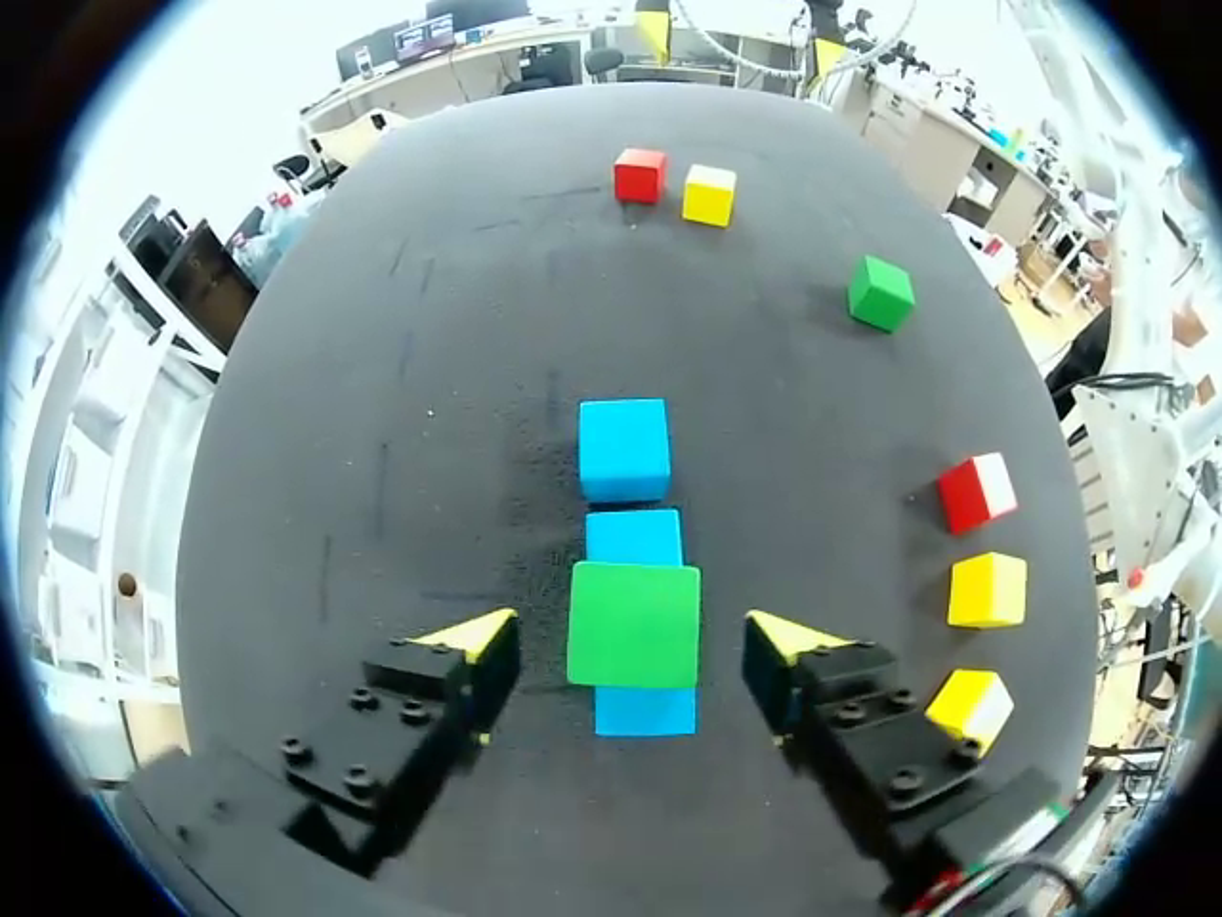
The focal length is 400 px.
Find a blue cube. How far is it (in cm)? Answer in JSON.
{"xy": [621, 434], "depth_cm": 13.8}
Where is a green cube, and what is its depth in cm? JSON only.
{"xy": [634, 616], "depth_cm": 8.4}
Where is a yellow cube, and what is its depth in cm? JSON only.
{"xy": [711, 186], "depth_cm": 20.0}
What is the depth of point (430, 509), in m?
0.16
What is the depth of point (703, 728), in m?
0.13
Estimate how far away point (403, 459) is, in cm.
16.7
